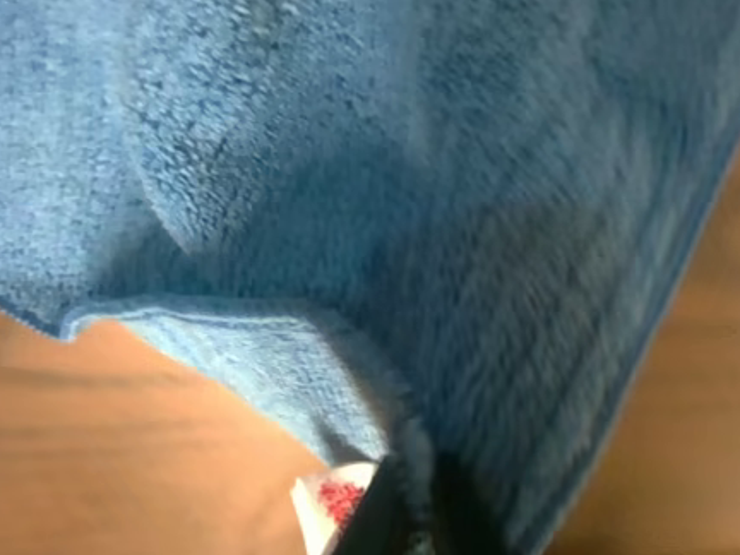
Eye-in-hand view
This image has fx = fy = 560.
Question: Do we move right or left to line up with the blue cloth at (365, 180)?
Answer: From what I can see, left.

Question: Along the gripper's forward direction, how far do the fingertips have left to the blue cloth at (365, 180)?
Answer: Still 8.1 cm.

